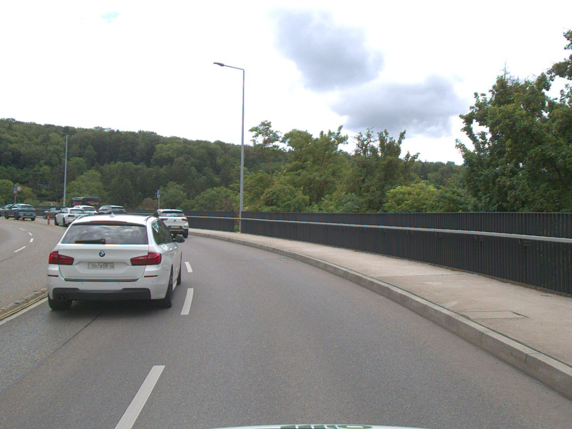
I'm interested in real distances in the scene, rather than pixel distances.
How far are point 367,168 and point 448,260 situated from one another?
15.3 meters

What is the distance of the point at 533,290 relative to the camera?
9869 mm

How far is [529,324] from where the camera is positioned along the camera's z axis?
6932mm

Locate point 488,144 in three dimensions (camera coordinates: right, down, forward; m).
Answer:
(6.21, -2.04, 17.61)

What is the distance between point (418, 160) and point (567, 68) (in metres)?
14.8

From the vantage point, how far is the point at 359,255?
18.4m

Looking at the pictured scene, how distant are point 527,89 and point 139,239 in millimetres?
13074

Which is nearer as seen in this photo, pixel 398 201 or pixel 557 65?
pixel 557 65

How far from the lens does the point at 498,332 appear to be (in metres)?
6.51

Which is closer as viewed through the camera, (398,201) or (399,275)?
(399,275)

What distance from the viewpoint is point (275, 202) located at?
43800 mm

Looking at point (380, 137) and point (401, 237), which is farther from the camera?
point (380, 137)

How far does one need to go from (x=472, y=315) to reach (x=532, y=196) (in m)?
9.12

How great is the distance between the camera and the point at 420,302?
8864 millimetres

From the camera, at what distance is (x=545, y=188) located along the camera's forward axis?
13948 millimetres

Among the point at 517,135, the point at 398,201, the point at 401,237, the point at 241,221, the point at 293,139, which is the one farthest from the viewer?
the point at 241,221

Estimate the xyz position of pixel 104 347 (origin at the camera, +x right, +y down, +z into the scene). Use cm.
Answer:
(-210, 146, 672)

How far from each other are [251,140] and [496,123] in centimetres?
3498

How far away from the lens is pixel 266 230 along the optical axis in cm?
3282

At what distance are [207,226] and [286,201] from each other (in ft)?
27.6

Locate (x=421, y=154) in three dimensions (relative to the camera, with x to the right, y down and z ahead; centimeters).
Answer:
(651, -277, 2763)

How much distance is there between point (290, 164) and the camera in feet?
154

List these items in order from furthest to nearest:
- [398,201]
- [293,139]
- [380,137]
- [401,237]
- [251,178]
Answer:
1. [251,178]
2. [293,139]
3. [380,137]
4. [398,201]
5. [401,237]
